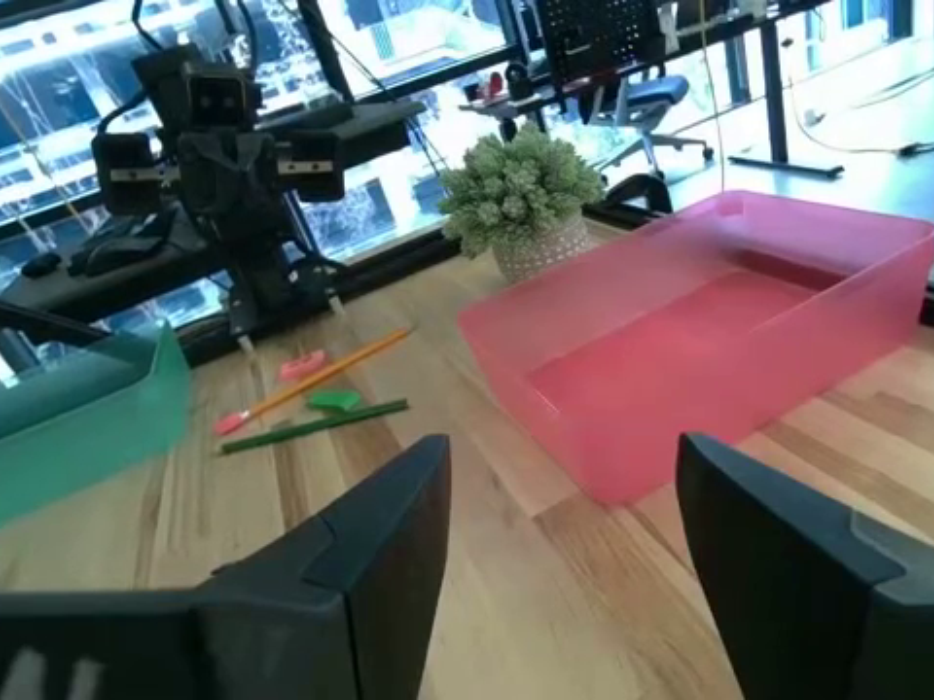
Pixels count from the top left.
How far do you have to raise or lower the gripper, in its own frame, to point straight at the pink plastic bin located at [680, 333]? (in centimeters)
It's 9.6cm down.
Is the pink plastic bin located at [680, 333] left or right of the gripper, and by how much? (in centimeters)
Approximately 11.3cm right.
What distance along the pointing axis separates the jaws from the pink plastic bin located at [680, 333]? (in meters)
Around 0.349m forward.
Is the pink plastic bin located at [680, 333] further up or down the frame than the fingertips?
The pink plastic bin located at [680, 333] is further up in the frame.
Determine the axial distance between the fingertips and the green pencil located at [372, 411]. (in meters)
The green pencil located at [372, 411] is 0.349m ahead.
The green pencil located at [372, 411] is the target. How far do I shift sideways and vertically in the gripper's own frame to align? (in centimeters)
Go 12.0cm left and 16.0cm down.
